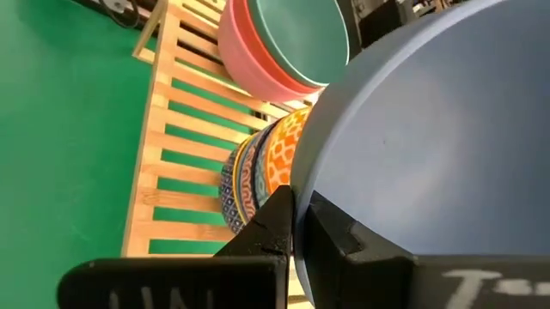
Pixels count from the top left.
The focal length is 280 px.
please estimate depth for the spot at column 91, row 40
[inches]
Roughly 16.2 in from the viewpoint.

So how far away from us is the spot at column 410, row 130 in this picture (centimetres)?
Its depth is about 13.1 cm.

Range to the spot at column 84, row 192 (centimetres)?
Looks like 34.8 cm.

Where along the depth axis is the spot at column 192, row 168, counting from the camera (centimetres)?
About 27.0 cm.

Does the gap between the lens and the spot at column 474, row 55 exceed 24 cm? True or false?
False.

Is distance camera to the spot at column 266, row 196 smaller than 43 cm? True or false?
True.

